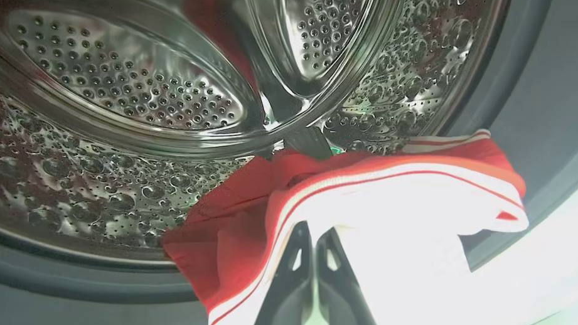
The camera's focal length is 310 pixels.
Input: Pixel x=275, y=106 is less than 0.26 m from camera, true?
Output: No
Input: How much distance separates the camera from pixel x=285, y=92? Tell me briefly.
Output: Estimated at 0.446 m.
Input: If I drew a straight line from pixel x=275, y=106 to pixel x=295, y=105, how long would it be? Tell me briefly.
Output: roughly 0.029 m
